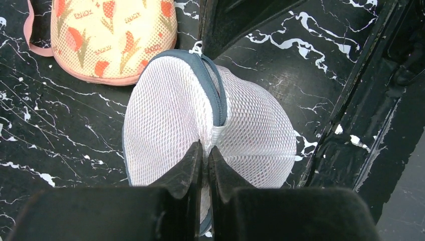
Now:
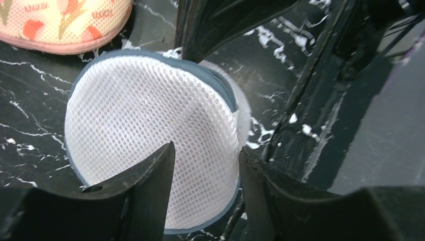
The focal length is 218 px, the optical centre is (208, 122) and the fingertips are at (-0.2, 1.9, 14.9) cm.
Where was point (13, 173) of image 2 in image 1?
[89, 183]
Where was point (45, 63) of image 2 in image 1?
[109, 92]
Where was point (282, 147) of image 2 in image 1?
[328, 159]
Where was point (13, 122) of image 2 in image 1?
[88, 142]
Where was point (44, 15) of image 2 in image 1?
[109, 56]
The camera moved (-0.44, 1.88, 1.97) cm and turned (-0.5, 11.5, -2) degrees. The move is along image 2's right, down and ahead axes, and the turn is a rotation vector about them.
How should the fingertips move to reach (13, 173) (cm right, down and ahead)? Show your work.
Match in image 1: (89, 183)
Lens distortion: small
Without the rotation = (89, 183) rotated by (0.5, -11.5, 2) degrees = (22, 184)
Disparity in y = 184 - 173 = 11 px
Pixels from centre = 184 - 122 = 62 px
Depth = (focal length × move down - pixels from centre × move ahead) / disparity = (218 × 1.88 - 62 × 1.97) / 11 = (409.84 - 122.14) / 11 = 287.7 / 11 = 26.2 cm
Right of the camera ≈ -23.9 cm
Down from the camera ≈ 6.3 cm
Offset = (right, down, depth) - fingertips = (-23.9, 6.3, 26.2) - (-0.2, 1.9, 14.9) = (-23.7, 4.4, 11.3) cm
Would the fingertips close on that exact spot? no
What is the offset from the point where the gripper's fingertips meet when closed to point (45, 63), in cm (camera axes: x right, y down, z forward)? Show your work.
Match in image 1: (109, 92)
Lens distortion: small
Without the rotation = (109, 92) rotated by (0.5, -11.5, 2) degrees = (51, 82)
Disparity in y = 82 - 63 = 19 px
Pixels from centre = 82 - 122 = -40 px
Depth = (focal length × move down - pixels from centre × move ahead) / disparity = (218 × 1.88 - (-40) × 1.97) / 19 = (409.84 - (-78.8)) / 19 = 488.64 / 19 = 25.7 cm
Right of the camera ≈ -19.5 cm
Down from the camera ≈ -7.1 cm
Offset = (right, down, depth) - fingertips = (-19.5, -7.1, 25.7) - (-0.2, 1.9, 14.9) = (-19.3, -9.0, 10.8) cm
Would the fingertips close on that exact spot? no
